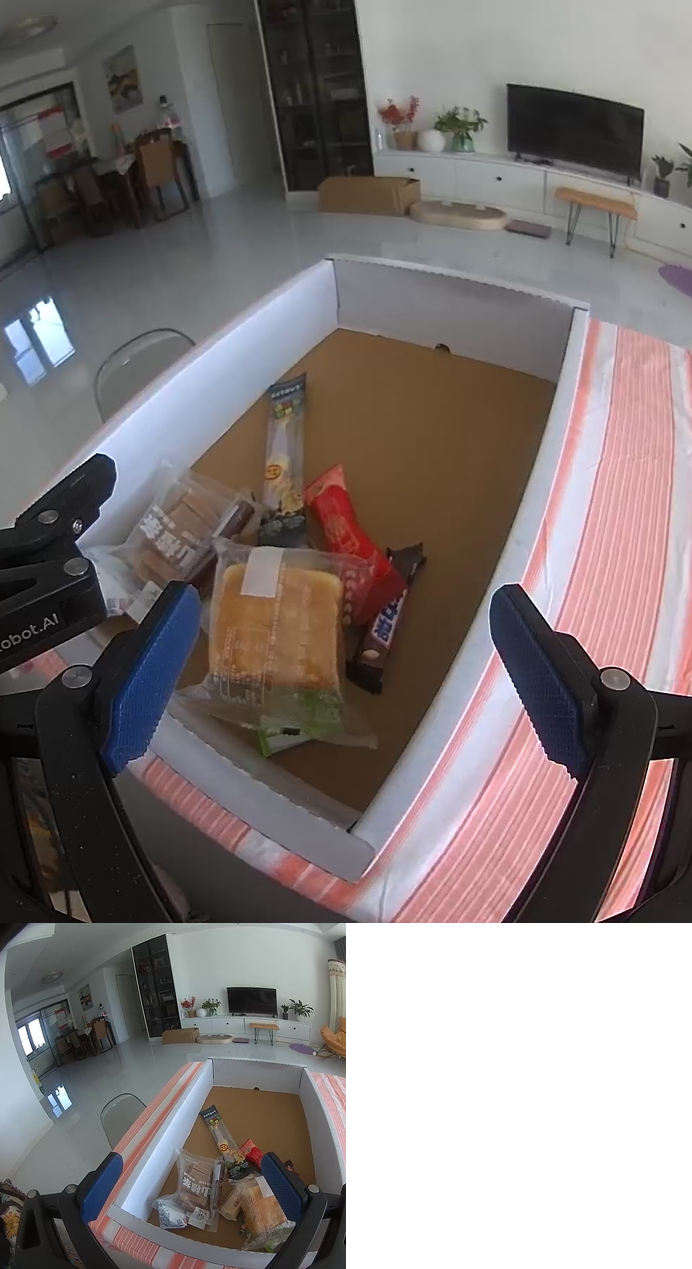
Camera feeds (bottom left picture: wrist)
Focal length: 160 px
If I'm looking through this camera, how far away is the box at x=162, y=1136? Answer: Its depth is about 26 centimeters.
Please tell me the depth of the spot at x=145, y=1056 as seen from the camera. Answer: Its depth is about 271 centimeters.
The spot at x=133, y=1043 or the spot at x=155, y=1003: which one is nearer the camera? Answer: That would be the spot at x=155, y=1003.
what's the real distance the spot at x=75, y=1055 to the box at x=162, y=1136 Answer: Straight line: 480 centimeters.
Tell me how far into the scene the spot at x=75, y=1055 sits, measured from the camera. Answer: 396 centimeters.
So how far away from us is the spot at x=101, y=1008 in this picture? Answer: About 373 centimeters from the camera.
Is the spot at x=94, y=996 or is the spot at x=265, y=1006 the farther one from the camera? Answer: My answer is the spot at x=94, y=996.
